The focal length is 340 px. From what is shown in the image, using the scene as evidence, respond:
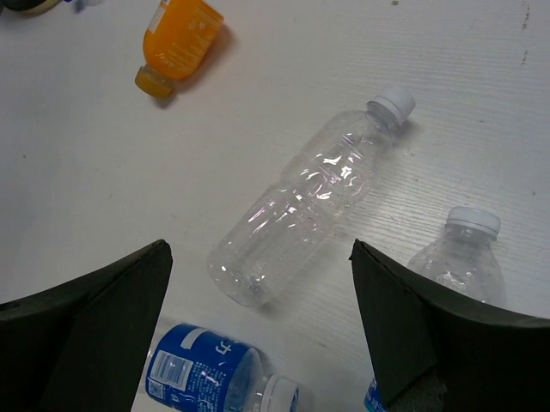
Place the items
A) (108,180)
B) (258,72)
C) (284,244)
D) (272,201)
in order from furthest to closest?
(108,180)
(258,72)
(284,244)
(272,201)

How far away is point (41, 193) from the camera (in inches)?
18.04

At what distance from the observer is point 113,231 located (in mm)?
393

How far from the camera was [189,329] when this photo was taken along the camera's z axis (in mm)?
284

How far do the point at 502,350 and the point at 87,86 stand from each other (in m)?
0.557

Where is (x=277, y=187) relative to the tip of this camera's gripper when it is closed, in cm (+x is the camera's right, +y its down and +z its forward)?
(0.8, -3.5, 12.1)

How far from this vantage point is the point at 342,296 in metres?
0.282

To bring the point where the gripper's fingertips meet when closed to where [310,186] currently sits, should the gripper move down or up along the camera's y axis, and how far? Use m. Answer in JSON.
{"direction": "up", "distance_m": 0.035}

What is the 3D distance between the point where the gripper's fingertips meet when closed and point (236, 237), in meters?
0.116

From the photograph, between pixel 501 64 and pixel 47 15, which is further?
pixel 47 15

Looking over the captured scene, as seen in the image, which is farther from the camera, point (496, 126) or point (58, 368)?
point (496, 126)

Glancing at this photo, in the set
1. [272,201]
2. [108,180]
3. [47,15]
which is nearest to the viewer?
[272,201]

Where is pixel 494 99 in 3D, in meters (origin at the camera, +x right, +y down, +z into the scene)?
(0.179, -0.091, 0.271)

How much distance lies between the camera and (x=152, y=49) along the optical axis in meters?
0.349

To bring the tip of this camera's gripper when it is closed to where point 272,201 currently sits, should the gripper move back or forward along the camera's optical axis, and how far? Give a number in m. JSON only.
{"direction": "forward", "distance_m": 0.114}

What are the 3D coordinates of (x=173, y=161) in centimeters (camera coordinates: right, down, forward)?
(-11.6, -5.6, 38.3)

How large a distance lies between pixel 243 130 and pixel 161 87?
110 millimetres

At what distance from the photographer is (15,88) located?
54.3 centimetres

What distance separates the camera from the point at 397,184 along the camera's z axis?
285 mm

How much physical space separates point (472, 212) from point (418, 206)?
0.058m

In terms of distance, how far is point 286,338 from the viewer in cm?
29.1

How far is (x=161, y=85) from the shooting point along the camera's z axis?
0.374 metres

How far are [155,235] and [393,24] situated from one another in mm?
324

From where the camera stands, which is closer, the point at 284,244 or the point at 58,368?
the point at 58,368

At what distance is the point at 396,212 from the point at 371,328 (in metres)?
0.180

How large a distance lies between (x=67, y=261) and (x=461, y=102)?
0.459m

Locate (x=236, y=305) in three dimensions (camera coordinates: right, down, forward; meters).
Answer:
(-0.036, 0.088, 0.315)
